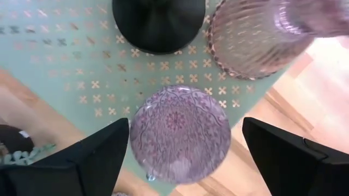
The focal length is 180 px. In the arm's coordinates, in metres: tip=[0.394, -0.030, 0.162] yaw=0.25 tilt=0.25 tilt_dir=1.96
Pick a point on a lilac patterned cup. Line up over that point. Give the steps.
Lilac patterned cup: pixel (180, 132)
Where the gripper would land: (190, 127)
Error right in the picture ≈ -0.007 m
Error up in the picture ≈ -0.001 m
Picture right, in the arm's axes = (cos(yaw), sin(yaw)) = (cos(0.25), sin(0.25)) = (0.969, 0.247)
Picture up, in the arm's axes = (-sin(yaw), cos(yaw)) = (-0.247, 0.969)
Move = error right × picture right + error up × picture up = -0.007 × (0.969, 0.247) + (-0.001) × (-0.247, 0.969) = (-0.007, -0.003) m
Target = tip + move = (0.394, -0.030) + (-0.007, -0.003) = (0.387, -0.033) m
Distance to move = √((-0.007)² + (-0.003)²) = 0.008 m
Already lined up (within 0.02 m)? 0.008 < 0.02, so yes
